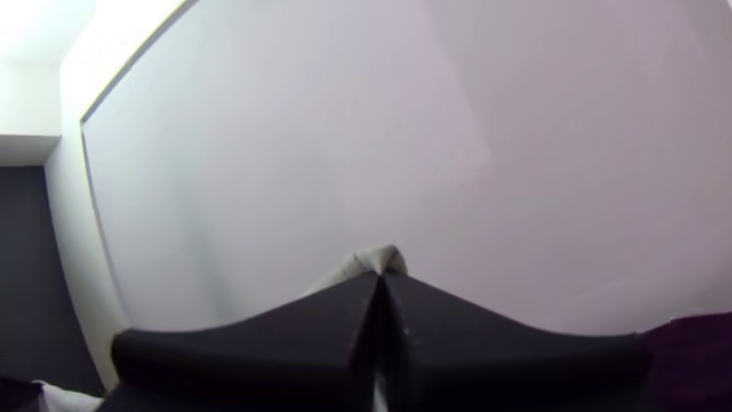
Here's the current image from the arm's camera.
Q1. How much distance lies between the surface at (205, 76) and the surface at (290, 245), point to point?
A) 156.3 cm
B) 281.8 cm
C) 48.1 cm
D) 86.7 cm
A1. C

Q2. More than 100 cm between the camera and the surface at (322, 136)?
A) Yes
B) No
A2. B

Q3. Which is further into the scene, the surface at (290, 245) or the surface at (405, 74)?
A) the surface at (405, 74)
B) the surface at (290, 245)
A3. B

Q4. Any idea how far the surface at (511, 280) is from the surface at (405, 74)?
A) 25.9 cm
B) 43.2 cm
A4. B

